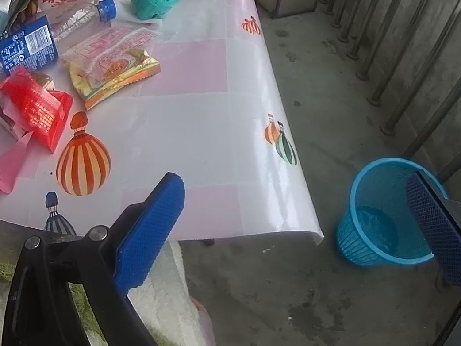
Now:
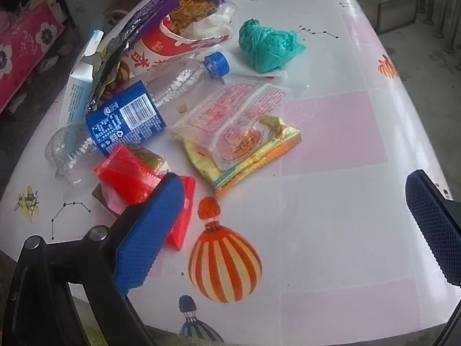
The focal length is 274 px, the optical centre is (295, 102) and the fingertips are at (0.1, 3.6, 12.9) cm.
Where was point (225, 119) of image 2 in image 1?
[103, 49]
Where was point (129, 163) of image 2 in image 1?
[25, 78]
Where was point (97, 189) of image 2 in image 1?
out of view
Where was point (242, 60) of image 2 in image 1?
[129, 10]
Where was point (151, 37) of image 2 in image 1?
out of view
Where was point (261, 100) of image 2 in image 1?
[135, 38]
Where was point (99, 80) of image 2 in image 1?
[13, 11]
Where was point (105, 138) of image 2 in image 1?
[10, 61]
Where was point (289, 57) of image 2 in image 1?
[165, 6]
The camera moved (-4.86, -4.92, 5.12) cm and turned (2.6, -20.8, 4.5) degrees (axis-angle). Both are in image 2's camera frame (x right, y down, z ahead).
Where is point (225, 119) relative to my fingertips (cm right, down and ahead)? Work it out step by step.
Same point in image 1: (103, 49)
Lens distortion: too large to triangulate
Depth ~ 26.0 cm
Right of the camera ~ -6.8 cm
Down from the camera ~ 1.6 cm
From the fingertips = (right, down, depth) - fingertips = (-6.8, 1.6, 26.0) - (0.1, 3.6, 12.9) = (-6.9, -2.0, 13.1) cm
Between the fingers? no
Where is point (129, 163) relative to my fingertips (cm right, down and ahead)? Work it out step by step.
Same point in image 1: (25, 78)
Lens distortion: too large to triangulate
Depth ~ 20.1 cm
Right of the camera ~ -14.3 cm
Down from the camera ~ 5.3 cm
From the fingertips = (right, down, depth) - fingertips = (-14.3, 5.3, 20.1) - (0.1, 3.6, 12.9) = (-14.4, 1.7, 7.2) cm
Between the fingers? no
